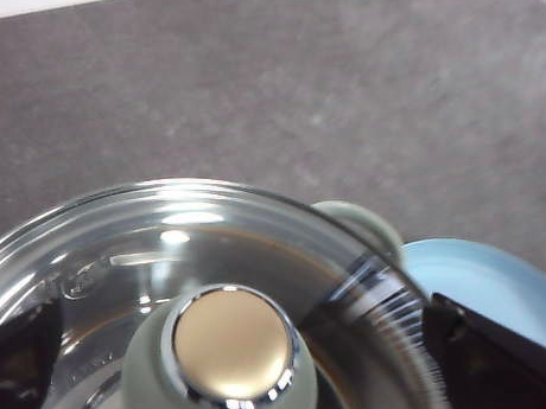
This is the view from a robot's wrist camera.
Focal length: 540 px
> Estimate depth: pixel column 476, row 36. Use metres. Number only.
0.737
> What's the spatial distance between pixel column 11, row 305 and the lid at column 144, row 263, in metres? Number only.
0.068
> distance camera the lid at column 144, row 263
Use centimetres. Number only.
28.1
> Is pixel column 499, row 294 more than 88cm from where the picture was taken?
No.
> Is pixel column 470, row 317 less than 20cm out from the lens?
Yes.
